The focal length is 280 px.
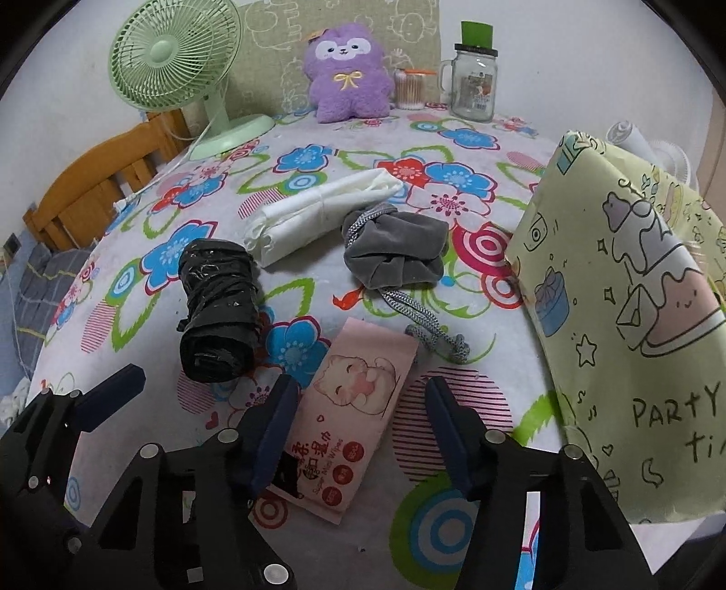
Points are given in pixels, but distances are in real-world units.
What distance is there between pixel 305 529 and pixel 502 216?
0.242 metres

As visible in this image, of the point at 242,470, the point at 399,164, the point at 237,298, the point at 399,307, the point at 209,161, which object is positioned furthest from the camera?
the point at 209,161

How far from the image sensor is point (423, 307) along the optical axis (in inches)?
5.92

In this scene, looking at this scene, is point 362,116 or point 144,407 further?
point 362,116

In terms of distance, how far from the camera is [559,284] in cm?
10.2

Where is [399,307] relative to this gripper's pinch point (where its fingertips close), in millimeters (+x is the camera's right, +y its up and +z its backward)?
(20, 39, -23)

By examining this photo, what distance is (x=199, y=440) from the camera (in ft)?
0.379

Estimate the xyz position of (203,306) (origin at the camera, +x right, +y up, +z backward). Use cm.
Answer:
(-8.0, 0.2, -12.6)

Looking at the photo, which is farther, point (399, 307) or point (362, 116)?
point (362, 116)

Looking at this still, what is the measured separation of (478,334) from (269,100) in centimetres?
58.9

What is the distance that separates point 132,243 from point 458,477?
1.178 ft

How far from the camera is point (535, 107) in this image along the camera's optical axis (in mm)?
408

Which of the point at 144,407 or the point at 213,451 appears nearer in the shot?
the point at 213,451

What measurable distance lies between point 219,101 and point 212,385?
1.554 feet

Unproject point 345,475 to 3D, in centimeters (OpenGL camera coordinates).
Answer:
(-0.6, -6.7, -9.9)

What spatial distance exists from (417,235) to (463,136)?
0.284 meters

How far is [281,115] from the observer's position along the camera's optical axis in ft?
1.473

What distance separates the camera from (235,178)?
0.279 m

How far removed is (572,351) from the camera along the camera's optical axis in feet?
0.309

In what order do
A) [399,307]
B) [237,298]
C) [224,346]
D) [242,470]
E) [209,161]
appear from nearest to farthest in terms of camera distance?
1. [242,470]
2. [224,346]
3. [237,298]
4. [399,307]
5. [209,161]

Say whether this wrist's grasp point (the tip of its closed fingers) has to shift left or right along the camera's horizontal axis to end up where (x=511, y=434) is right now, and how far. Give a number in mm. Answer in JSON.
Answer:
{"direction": "right", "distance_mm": 68}

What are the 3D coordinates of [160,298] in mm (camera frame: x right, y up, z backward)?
(-155, 9, -176)

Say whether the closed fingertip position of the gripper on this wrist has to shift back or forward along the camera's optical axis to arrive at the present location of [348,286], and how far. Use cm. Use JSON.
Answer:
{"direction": "forward", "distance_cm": 3.5}

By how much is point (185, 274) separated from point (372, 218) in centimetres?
11.5

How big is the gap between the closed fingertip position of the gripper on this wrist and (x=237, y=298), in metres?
0.077

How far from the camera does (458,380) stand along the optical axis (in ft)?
0.412

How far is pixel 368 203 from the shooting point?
0.148 metres
